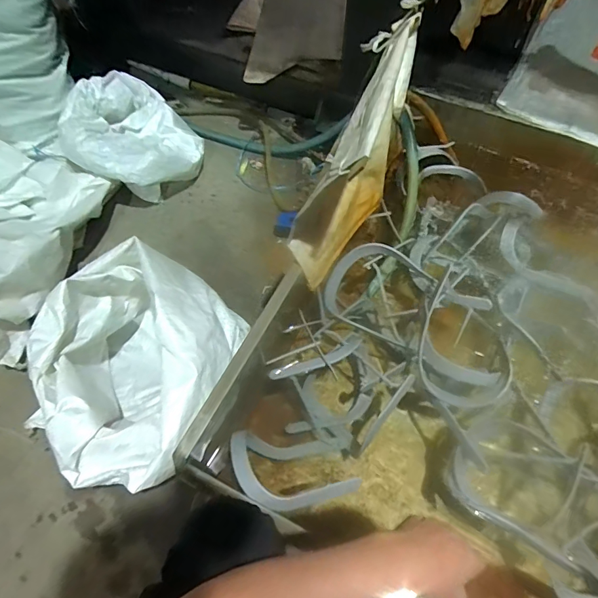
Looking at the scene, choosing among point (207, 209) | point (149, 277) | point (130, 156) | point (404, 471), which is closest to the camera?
point (149, 277)

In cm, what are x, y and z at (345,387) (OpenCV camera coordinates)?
(9.4, 17.6, 83.4)

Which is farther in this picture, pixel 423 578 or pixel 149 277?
pixel 149 277

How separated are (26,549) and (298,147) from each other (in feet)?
3.438

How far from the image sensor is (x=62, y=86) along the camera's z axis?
99.0 cm

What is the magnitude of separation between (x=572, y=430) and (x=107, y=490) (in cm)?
85.8

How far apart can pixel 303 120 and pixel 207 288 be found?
2.210 feet

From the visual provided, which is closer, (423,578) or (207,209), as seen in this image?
(423,578)

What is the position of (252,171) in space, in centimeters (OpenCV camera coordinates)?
(-12.9, -35.1, 115.1)

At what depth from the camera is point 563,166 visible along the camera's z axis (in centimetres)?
89.2

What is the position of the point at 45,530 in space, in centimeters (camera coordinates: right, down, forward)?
(-44.7, 40.8, 73.8)

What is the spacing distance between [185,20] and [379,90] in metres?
0.911

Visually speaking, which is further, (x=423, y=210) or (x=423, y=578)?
(x=423, y=210)

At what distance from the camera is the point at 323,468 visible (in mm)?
749

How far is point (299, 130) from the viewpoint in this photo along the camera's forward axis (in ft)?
3.895

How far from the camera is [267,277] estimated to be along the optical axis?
977 mm

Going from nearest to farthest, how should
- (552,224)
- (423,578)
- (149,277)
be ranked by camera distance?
(423,578) → (149,277) → (552,224)

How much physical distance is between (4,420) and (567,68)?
4.417ft

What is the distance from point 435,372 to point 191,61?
1.113 meters

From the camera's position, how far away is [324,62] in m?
1.100

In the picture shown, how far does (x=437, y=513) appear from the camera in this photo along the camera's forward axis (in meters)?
0.713

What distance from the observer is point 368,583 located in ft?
1.124

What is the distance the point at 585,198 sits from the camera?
86.3cm
